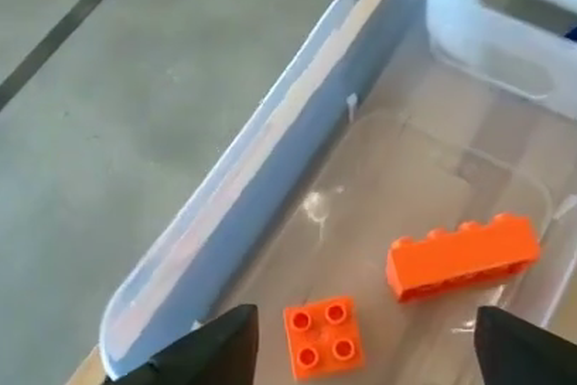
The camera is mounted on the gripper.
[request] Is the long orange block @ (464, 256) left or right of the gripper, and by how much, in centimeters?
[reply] Right 4.6 centimeters
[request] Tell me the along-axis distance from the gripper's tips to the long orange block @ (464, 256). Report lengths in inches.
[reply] 3.5 inches
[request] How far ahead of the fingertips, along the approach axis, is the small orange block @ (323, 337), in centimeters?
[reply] 8.2 centimeters
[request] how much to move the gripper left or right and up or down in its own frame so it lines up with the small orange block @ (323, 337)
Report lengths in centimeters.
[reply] Left 1.5 centimeters, then down 5.1 centimeters
